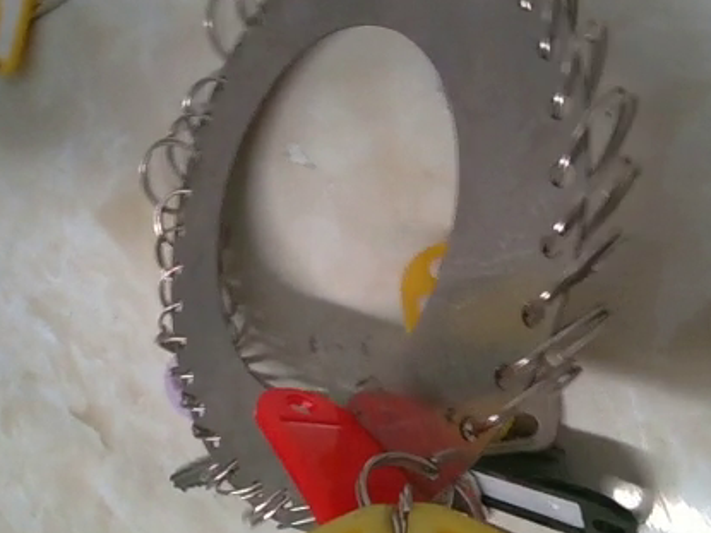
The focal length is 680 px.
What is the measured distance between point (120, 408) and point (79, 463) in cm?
3.8

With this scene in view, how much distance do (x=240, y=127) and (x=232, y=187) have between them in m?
0.018

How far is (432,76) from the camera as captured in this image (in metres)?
0.164

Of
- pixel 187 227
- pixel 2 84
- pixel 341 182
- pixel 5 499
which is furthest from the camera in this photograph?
pixel 5 499

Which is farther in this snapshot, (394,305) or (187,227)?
(187,227)

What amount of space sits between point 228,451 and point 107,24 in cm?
15.0

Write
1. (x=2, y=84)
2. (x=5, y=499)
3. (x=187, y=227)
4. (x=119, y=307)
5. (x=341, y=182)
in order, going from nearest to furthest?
(x=341, y=182) → (x=187, y=227) → (x=119, y=307) → (x=2, y=84) → (x=5, y=499)

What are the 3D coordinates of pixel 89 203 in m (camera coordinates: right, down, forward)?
(-0.095, -0.023, 0.247)

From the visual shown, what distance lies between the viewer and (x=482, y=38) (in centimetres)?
12.7

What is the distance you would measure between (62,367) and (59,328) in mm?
15

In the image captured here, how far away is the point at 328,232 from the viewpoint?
0.186 m

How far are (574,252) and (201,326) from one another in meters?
0.123

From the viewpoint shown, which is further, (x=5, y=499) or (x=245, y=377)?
(x=5, y=499)

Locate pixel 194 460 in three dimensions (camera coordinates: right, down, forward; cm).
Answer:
(-5.3, 6.4, 22.4)

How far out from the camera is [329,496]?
0.356 ft

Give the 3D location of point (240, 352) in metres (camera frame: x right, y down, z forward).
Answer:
(-0.032, 0.024, 0.193)

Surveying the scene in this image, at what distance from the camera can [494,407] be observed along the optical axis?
0.368ft

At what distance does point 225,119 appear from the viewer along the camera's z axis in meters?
0.200

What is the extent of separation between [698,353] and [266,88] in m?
0.130

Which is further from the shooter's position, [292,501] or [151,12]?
[151,12]

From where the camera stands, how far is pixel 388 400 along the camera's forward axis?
4.98 inches

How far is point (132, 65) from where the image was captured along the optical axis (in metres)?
0.228

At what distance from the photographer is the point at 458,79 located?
13.0 centimetres
